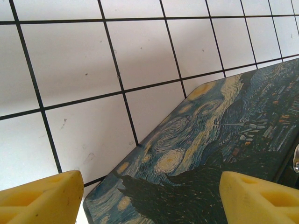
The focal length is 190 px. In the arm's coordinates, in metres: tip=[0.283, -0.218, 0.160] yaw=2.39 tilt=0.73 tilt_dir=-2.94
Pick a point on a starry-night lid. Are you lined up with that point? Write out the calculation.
Starry-night lid: pixel (219, 126)
Going straight down, the gripper lands at: (94, 153)
Error right in the image ≈ 0.087 m
Error up in the image ≈ 0.030 m
Image right, in the arm's axes = (cos(yaw), sin(yaw)) = (cos(2.39), sin(2.39)) = (-0.731, 0.683)
Image up, in the arm's axes = (-sin(yaw), cos(yaw)) = (-0.683, -0.731)
Move = error right * image right + error up * image up = 0.087 * (-0.731, 0.683) + 0.030 * (-0.683, -0.731) = (-0.084, 0.037) m
Goal = tip + move = (0.283, -0.218) + (-0.084, 0.037) = (0.199, -0.181) m
Distance to move = sqrt((-0.084)^2 + 0.037^2) = 0.092 m
Lined up (within 0.02 m)? 0.092 >= 0.02, so no
